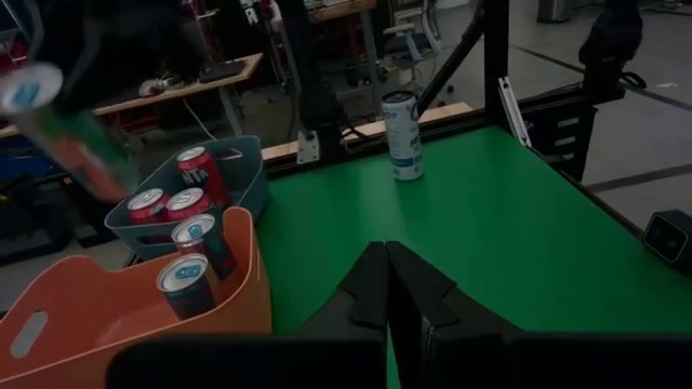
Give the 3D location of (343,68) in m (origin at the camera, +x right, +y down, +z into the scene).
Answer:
(-0.050, -1.261, 3.418)

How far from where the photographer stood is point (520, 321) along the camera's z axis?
0.37 metres

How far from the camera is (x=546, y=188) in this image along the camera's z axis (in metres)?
0.54

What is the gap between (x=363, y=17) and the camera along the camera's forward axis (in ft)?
8.55

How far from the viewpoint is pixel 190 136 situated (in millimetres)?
3312

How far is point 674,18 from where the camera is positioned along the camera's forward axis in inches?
142.43

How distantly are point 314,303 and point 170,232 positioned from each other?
225mm

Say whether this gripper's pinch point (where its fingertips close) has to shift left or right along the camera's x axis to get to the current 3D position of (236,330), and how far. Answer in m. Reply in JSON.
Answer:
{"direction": "left", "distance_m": 0.122}

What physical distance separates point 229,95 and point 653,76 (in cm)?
316.4

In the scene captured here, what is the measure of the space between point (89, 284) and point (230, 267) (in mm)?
203

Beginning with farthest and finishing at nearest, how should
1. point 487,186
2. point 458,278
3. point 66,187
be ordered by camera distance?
point 66,187 → point 487,186 → point 458,278

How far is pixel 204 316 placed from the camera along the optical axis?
318mm

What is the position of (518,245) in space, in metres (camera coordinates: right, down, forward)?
(0.223, 0.063, 0.458)

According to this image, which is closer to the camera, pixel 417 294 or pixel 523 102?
pixel 417 294

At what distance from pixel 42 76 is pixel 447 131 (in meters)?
0.66

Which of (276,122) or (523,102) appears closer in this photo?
(523,102)

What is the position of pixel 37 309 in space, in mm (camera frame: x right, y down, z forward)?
(-365, 132, 407)

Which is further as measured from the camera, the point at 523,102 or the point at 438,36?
the point at 438,36

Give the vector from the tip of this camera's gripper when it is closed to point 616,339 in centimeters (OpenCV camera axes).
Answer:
(1.7, -0.5, -7.5)

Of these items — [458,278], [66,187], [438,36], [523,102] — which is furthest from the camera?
[438,36]

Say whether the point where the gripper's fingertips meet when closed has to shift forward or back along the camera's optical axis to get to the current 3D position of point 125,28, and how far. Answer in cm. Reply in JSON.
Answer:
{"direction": "forward", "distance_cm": 15.9}

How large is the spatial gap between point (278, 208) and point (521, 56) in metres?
3.76

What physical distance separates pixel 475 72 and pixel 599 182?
1914mm

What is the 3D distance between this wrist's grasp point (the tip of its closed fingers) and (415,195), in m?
0.51

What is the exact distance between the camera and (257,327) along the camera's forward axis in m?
0.38

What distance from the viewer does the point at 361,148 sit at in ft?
2.50

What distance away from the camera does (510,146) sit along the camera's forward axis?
0.66 meters
